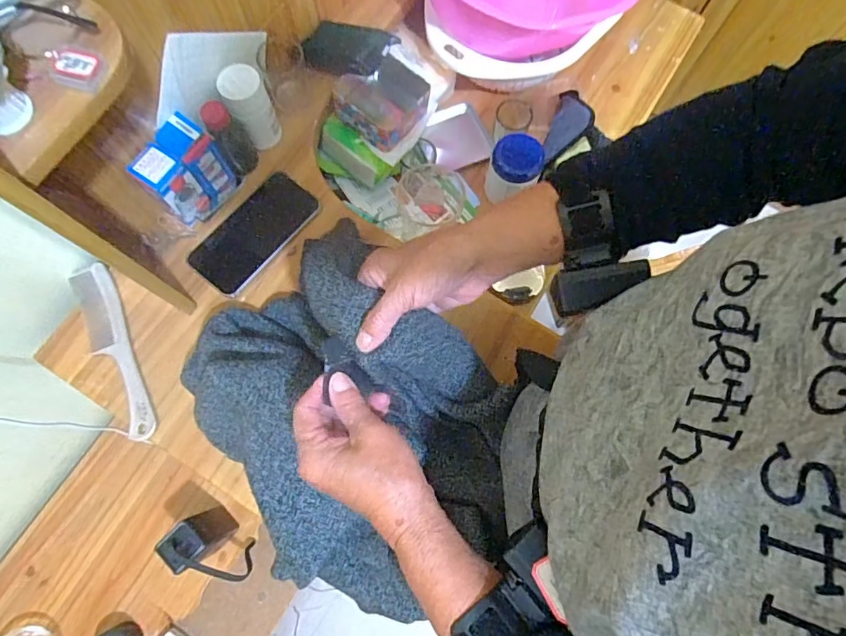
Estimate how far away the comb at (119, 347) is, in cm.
56.7
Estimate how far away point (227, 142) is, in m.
0.572
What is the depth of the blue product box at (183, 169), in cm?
57.5
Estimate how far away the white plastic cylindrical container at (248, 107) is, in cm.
59.6
